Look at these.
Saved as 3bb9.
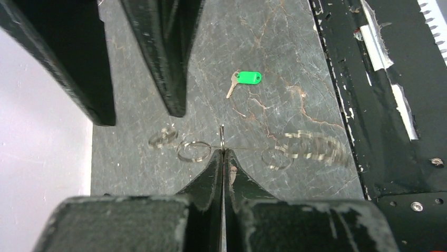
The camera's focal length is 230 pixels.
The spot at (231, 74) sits 43 cm from the camera.
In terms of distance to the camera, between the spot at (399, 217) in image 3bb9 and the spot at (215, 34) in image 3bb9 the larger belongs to the spot at (215, 34) in image 3bb9.
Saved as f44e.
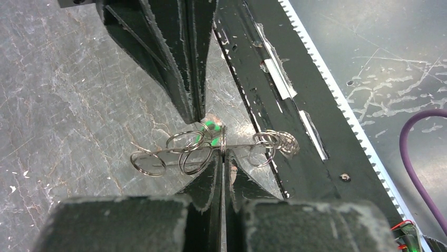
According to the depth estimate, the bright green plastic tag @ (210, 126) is 32 cm from the camera.
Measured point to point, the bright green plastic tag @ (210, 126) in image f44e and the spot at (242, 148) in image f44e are 5 cm apart.
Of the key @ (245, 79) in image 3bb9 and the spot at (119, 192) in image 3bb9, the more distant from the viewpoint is the spot at (119, 192) in image 3bb9.
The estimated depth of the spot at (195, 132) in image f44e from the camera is 32 cm.
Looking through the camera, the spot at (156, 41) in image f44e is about 12 cm away.
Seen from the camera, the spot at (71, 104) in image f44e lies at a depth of 35 cm.
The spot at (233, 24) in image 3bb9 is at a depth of 45 cm.
